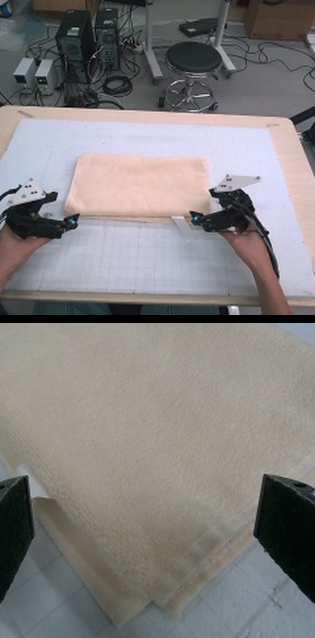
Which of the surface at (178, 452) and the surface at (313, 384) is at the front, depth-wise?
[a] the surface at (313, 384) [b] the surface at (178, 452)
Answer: [b] the surface at (178, 452)
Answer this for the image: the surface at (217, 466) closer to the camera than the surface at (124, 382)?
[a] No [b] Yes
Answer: [b] Yes
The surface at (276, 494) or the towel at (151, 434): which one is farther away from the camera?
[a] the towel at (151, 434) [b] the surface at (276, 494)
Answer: [a] the towel at (151, 434)
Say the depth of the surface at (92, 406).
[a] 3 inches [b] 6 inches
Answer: [b] 6 inches
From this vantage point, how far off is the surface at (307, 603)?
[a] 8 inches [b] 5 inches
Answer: [b] 5 inches
